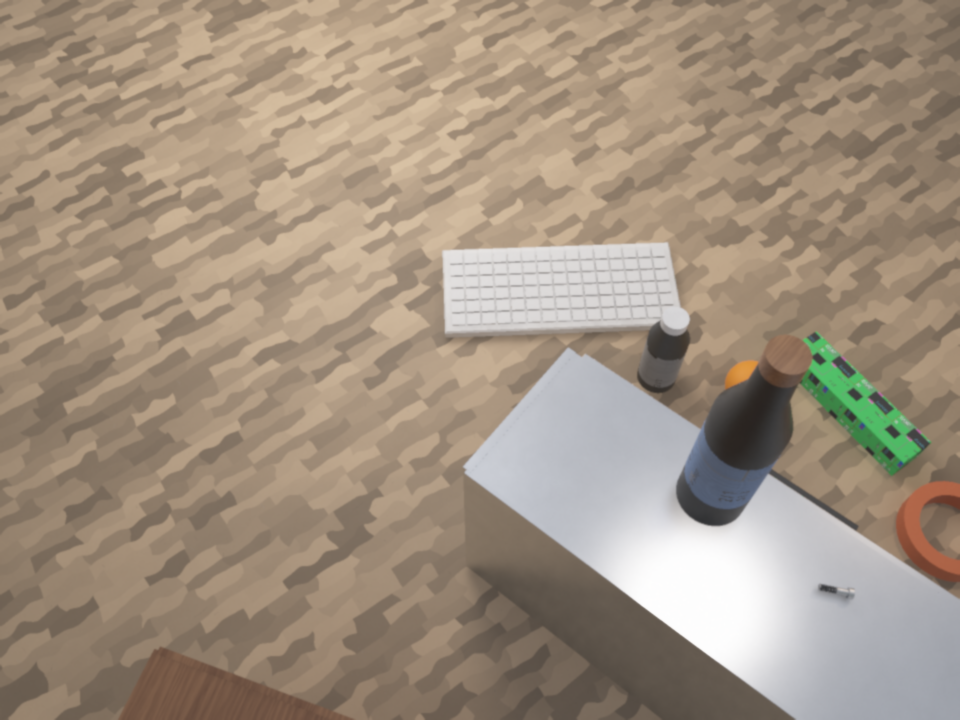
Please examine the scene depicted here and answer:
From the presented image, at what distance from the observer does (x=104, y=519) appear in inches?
41.41

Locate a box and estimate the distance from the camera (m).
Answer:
(861,408), 1.085 m

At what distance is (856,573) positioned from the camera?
2.500ft

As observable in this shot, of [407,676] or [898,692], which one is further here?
[407,676]

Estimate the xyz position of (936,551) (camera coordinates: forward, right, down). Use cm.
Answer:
(101.1, 49.6, 20.8)

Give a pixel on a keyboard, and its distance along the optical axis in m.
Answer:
(557,289), 1.195 m

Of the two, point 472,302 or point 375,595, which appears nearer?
point 375,595

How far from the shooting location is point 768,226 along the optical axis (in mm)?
1270

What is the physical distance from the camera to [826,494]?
1070 millimetres

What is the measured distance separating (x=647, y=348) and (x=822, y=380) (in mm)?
216

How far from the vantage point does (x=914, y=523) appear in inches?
40.45

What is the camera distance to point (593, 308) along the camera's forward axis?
3.883 feet

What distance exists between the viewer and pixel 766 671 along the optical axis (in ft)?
2.37

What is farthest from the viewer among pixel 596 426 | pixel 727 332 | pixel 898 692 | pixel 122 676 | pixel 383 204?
pixel 383 204

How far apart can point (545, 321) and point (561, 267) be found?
0.285ft

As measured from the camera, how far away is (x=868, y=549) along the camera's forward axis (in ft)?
2.53

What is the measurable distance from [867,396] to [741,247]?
271 millimetres

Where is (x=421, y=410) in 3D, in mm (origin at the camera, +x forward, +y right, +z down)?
(1124, -71, 61)

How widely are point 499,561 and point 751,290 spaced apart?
529 millimetres
